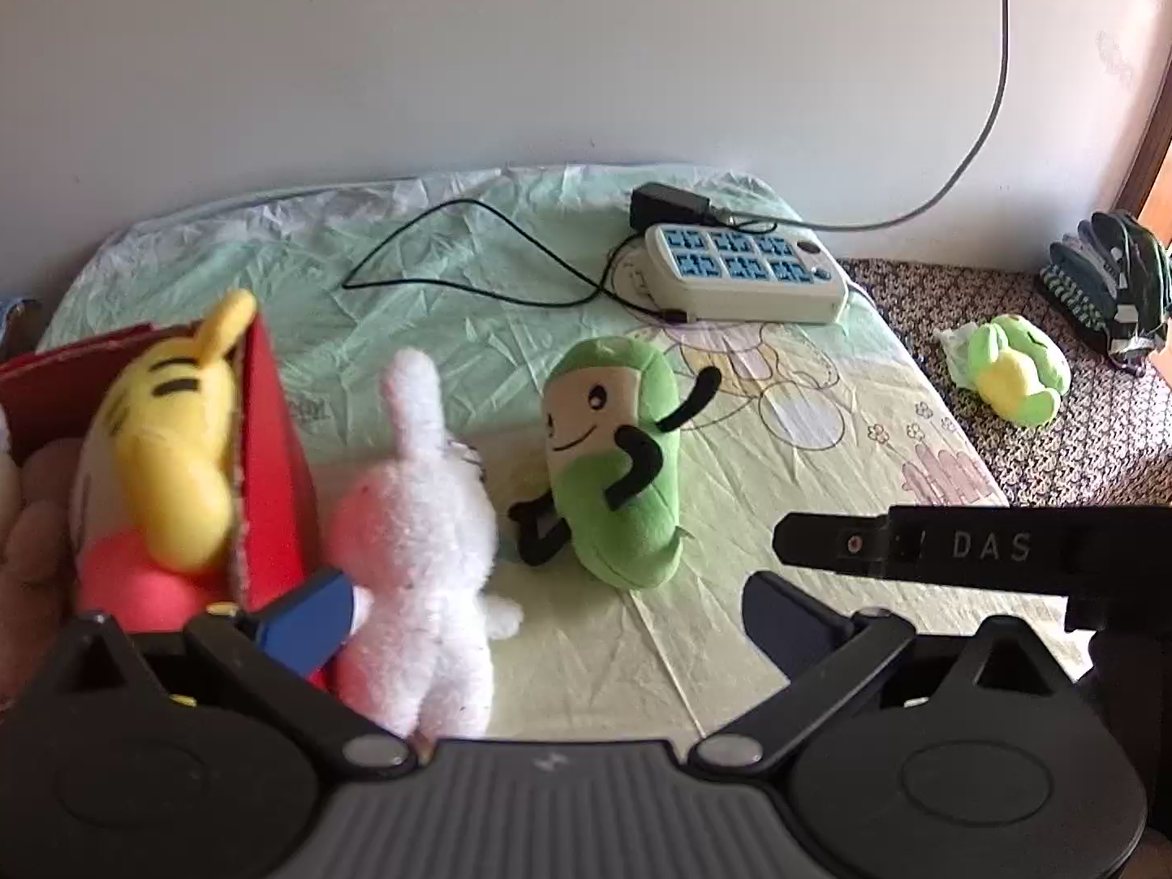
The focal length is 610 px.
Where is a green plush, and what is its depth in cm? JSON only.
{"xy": [611, 406], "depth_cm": 28.6}
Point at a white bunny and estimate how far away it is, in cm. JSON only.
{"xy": [413, 531], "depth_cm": 23.3}
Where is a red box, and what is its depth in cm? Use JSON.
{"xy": [52, 391], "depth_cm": 21.0}
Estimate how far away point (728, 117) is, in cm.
60.0
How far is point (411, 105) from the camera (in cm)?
52.4
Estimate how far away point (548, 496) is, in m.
0.325
